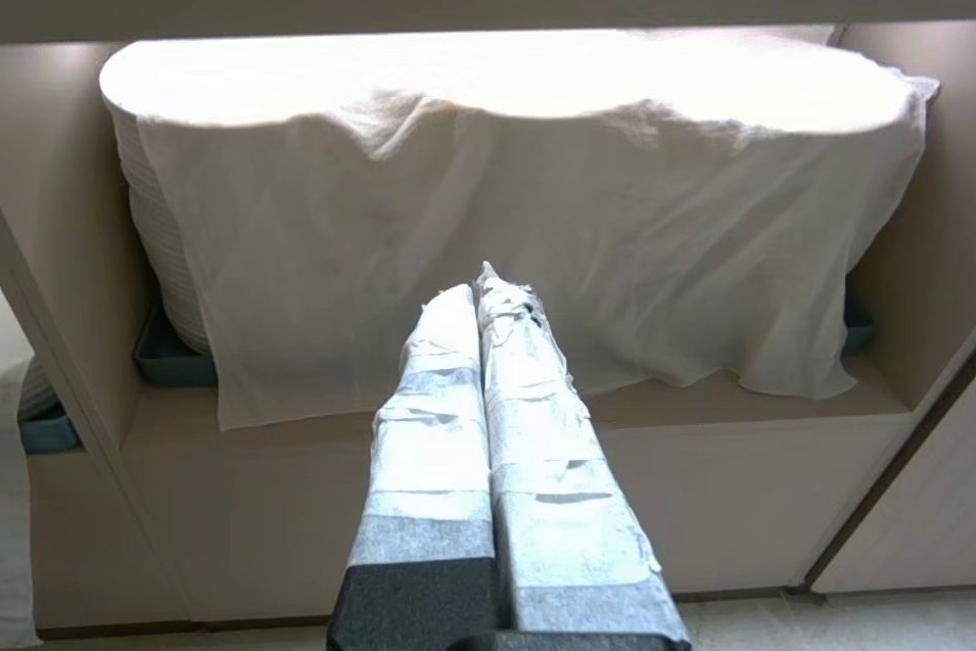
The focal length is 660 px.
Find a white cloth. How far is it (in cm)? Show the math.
Pixel: (502, 223)
Edge pixels: (142, 237), (891, 216)
Apparent span = sqrt((891 - 142)**2 + (237 - 216)**2) = 749 px
Physical span ~ 71.7 cm
Distance from the camera = focal length * physical span / apparent span = 660 * 71.7 / 749 = 63.2 cm
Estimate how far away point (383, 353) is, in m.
0.670
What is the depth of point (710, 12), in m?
0.386
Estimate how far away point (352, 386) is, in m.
0.672
